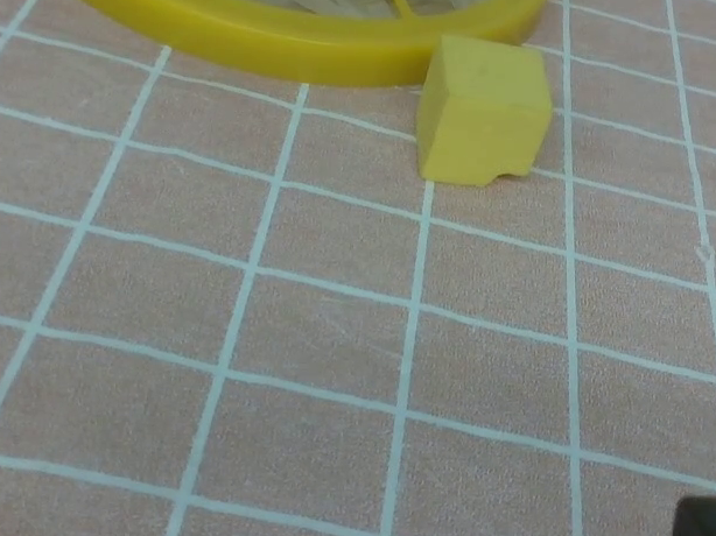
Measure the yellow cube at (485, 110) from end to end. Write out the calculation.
Real size: about 4.6 cm
Edges: (473, 184), (496, 44)
Size in the image = sqrt((496 - 473)^2 + (184 - 44)^2) = 142 px
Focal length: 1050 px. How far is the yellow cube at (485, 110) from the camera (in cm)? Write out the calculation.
Depth = focal length * real size / size in the image = 1050 * 4.6 / 142 = 34.0 cm
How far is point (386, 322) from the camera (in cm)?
29.6
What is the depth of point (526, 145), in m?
0.338
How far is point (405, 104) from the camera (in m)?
0.370
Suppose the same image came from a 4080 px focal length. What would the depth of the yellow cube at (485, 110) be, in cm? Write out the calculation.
Depth = focal length * real size / size in the image = 4080 * 4.6 / 142 = 132.2 cm
